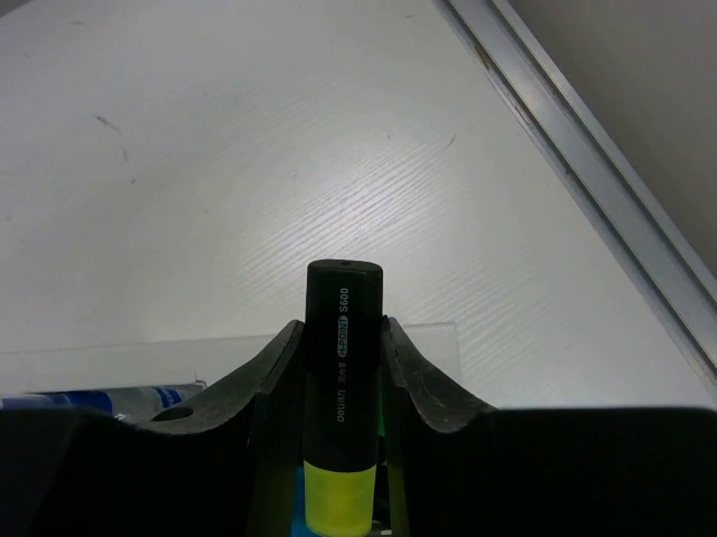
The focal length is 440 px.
Can you estimate how far point 189,133 is from point 193,424 (mm)? No need to be exact.
About 299 mm
Camera-wise, point 199,418 or point 189,133, which is closer?
Point 199,418
How much distance lies between point 549,45 and point 171,37, point to point (mm)? No need to be exact.
About 288 mm
What is the Euclidean distance between point 205,365 and point 292,256 (mm)? No need to be exact.
About 143 mm
Estimate how far from the lens point 549,45 is. In mm, please. No need to be exact.
About 339 mm
